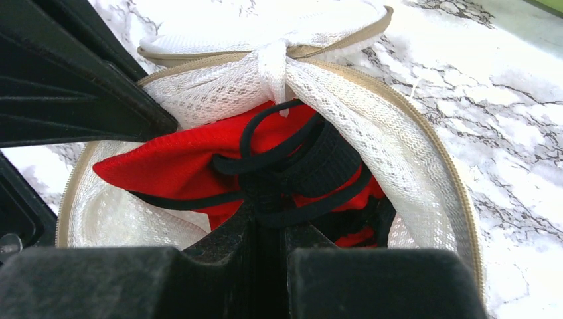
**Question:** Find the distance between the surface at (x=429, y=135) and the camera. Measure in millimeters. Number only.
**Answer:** 100

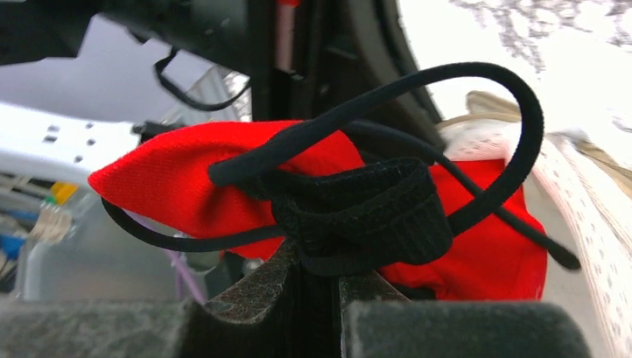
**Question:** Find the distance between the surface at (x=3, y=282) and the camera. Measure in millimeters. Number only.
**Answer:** 2167

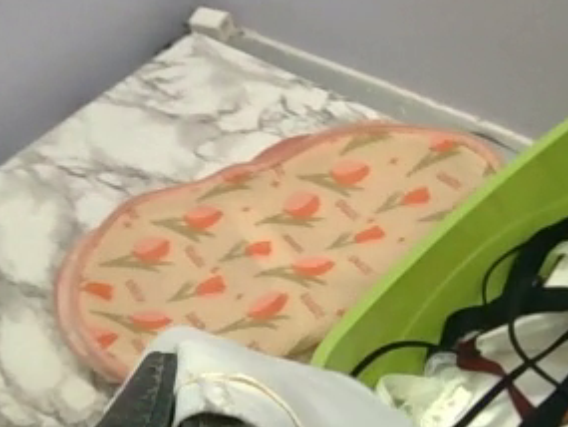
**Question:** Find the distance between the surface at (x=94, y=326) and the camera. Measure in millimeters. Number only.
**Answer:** 566

